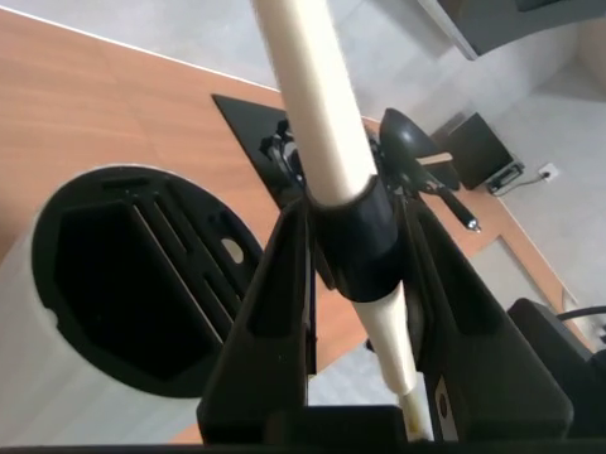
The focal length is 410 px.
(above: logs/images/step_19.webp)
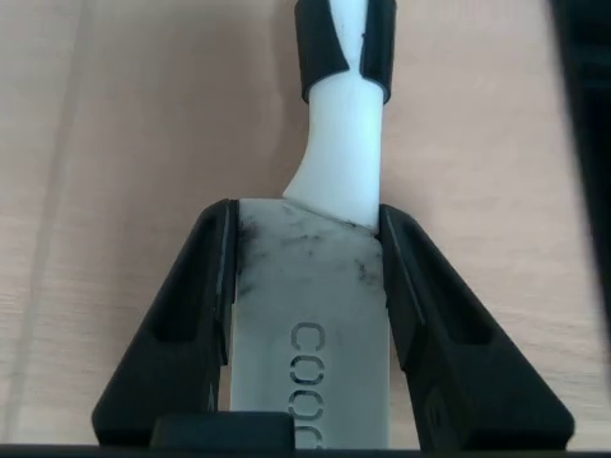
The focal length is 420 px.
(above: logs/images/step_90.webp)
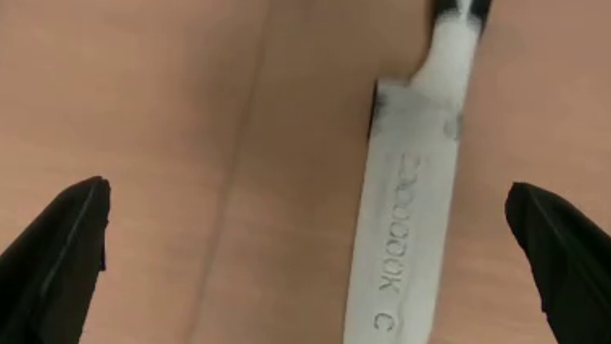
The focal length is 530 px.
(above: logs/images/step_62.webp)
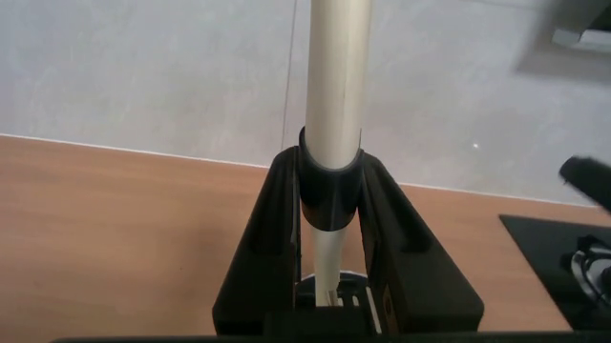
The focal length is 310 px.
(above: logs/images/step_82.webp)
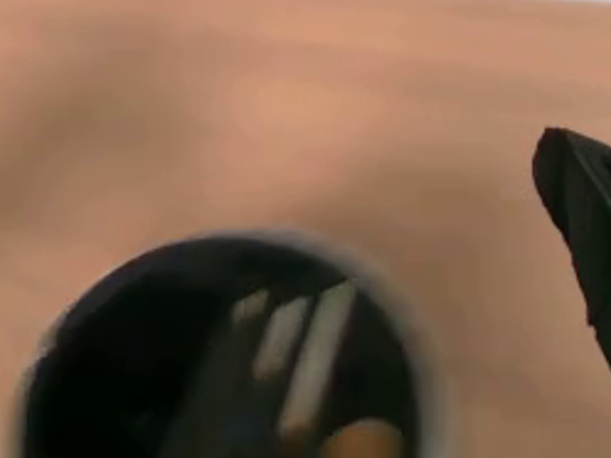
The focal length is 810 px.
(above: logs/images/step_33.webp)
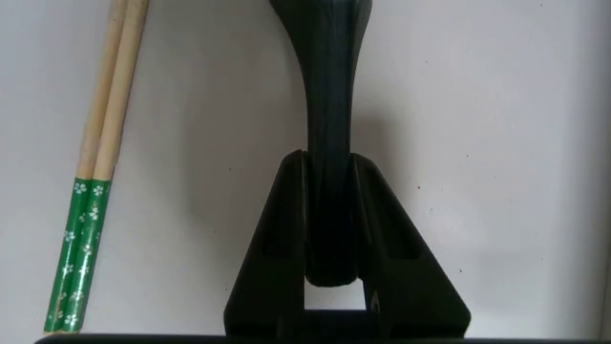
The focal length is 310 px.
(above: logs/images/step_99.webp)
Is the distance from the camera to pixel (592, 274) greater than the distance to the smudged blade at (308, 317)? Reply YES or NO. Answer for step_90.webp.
YES

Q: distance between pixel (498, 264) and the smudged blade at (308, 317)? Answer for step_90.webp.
10.5 centimeters

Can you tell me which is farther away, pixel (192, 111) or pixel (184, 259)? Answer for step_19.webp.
pixel (192, 111)

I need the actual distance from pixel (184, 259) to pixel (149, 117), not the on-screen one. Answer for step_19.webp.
47.5 centimeters

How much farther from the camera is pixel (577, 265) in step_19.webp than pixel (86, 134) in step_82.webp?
78.4 centimeters

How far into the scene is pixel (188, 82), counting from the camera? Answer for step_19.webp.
75.9 centimeters

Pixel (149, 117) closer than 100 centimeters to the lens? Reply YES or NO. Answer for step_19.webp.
YES

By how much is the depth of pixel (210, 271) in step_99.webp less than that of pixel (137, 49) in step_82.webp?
47.7 centimeters

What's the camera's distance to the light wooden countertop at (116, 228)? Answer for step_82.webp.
54.5 centimeters

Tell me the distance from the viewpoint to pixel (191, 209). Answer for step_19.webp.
25.8 centimeters

